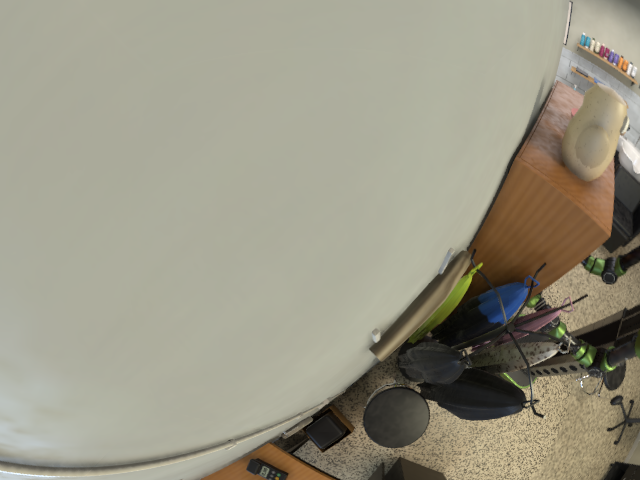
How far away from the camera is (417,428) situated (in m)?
0.963

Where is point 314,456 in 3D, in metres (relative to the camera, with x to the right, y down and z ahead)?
(-0.043, 1.699, 1.394)

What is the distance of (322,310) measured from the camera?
157 mm

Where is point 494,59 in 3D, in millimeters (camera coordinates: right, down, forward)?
(122, -126, 107)

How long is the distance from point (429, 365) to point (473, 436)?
1539mm

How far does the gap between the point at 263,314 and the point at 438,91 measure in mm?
135

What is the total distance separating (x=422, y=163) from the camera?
0.404 ft

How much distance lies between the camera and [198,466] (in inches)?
15.75

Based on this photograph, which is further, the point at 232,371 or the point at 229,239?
the point at 232,371

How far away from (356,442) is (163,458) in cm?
182.9

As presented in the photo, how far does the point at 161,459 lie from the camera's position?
16.6 centimetres

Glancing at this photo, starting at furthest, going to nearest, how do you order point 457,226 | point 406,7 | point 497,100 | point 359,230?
point 457,226, point 497,100, point 359,230, point 406,7

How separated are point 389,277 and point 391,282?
0.070 ft

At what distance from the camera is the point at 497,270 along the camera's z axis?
0.650 m

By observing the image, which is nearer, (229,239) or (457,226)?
(229,239)

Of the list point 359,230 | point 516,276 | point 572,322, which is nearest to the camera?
point 359,230

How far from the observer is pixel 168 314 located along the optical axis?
7.0 cm

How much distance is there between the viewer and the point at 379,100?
7.3 cm

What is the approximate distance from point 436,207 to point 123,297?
21.1 centimetres

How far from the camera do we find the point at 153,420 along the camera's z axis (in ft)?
0.346

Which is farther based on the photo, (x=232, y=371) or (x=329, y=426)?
(x=329, y=426)

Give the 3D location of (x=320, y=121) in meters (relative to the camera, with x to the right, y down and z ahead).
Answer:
(0.000, -0.034, 0.065)

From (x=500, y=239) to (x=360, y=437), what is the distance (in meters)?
1.736
